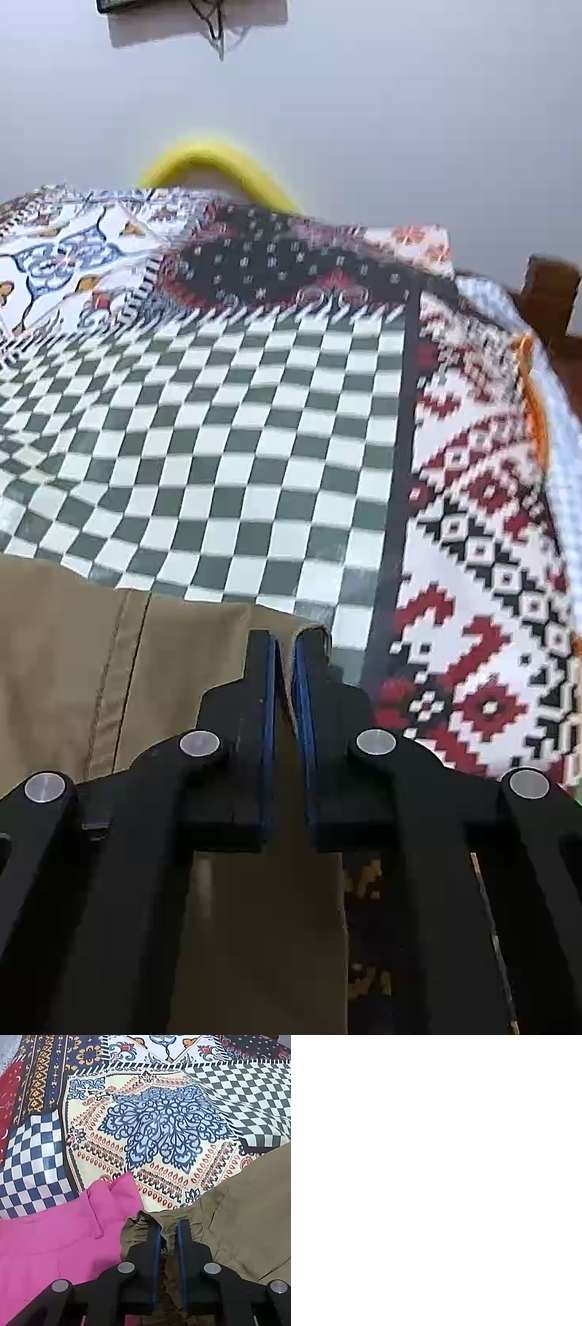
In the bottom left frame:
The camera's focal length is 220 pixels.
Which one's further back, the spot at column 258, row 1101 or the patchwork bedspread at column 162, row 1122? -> spot at column 258, row 1101
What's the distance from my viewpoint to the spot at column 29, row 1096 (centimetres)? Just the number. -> 24.7
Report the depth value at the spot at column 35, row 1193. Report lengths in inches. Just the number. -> 8.5
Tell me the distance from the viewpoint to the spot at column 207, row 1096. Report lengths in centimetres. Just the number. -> 22.3
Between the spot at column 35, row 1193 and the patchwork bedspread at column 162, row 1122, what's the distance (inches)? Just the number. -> 6.2
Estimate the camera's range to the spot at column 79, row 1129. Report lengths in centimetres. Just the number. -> 21.4
